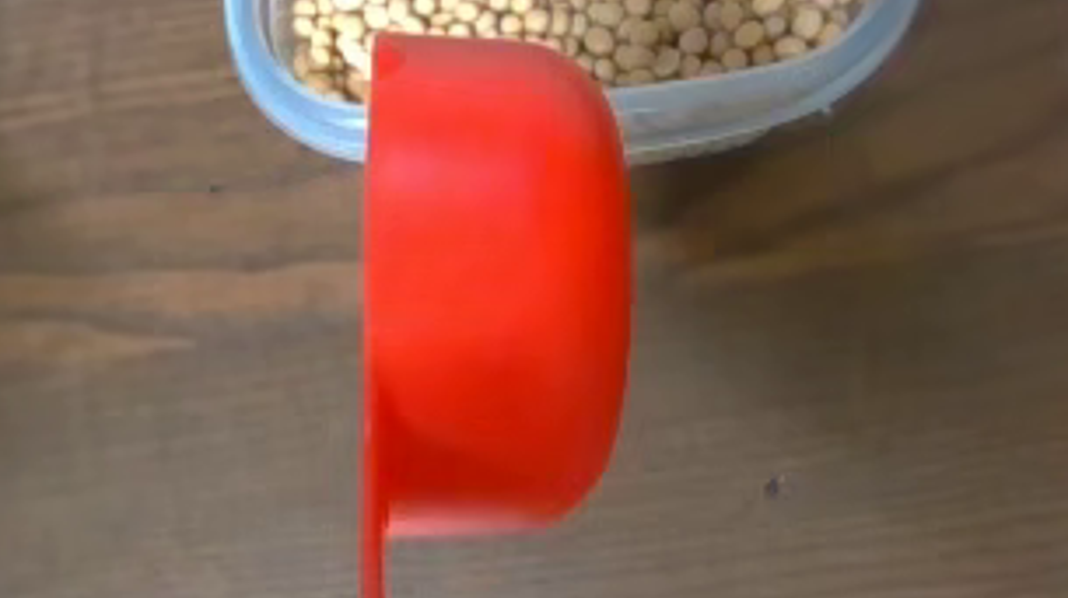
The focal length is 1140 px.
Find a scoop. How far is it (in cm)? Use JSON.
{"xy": [498, 159], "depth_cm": 11.2}
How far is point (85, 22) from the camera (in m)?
0.365
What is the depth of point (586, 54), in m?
0.274
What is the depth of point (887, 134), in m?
0.309
